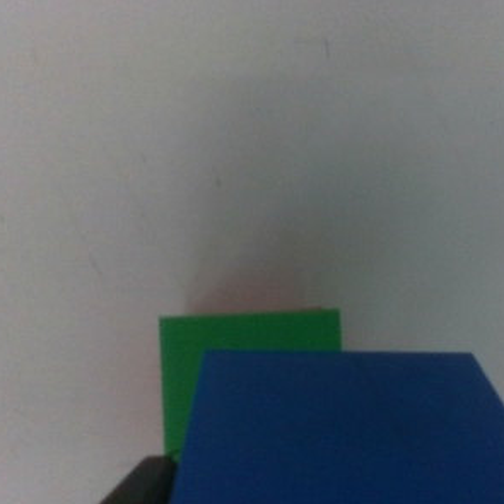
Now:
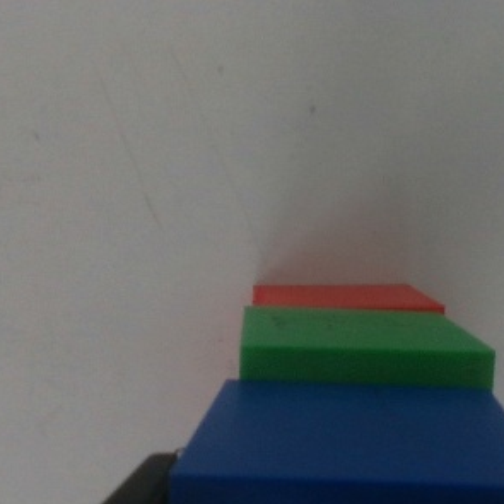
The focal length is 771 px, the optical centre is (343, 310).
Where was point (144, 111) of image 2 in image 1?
[87, 191]
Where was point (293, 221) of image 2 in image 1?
[209, 266]
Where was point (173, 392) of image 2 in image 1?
[121, 412]
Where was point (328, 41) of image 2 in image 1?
[227, 130]
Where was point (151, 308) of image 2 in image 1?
[99, 344]
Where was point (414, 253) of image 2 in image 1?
[308, 285]
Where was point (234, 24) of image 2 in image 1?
[154, 122]
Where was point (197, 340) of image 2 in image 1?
[138, 368]
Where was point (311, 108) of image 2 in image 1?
[218, 180]
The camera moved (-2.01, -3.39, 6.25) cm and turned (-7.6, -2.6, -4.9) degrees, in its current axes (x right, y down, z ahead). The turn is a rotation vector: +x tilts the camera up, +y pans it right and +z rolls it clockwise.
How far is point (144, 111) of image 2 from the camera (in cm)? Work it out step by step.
Same point in image 1: (87, 191)
Lens distortion: small
With the camera's turn undone = (87, 191) rotated by (7.6, 2.6, 4.9) degrees = (134, 65)
Parallax in y = 65 − 111 = -46 px
Pixels from centre = 65 − 310 = -245 px
Depth = (focal length × move down − pixels from centre × move ahead) ÷ parallax = (771 × (-3.39) − (-245) × 6.25) ÷ (-46) = (-2613.69 − (-1531.25)) ÷ (-46) = -1082.44 ÷ (-46) = 23.5 cm
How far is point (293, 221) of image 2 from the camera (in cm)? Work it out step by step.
Same point in image 1: (209, 266)
Lens distortion: small
With the camera's turn undone = (209, 266) rotated by (7.6, 2.6, 4.9) degrees = (251, 153)
Parallax in y = 153 − 221 = -68 px
Pixels from centre = 153 − 310 = -157 px
Depth = (focal length × move down − pixels from centre × move ahead) ÷ parallax = (771 × (-3.39) − (-157) × 6.25) ÷ (-68) = (-2613.69 − (-981.25)) ÷ (-68) = -1632.44 ÷ (-68) = 24.0 cm
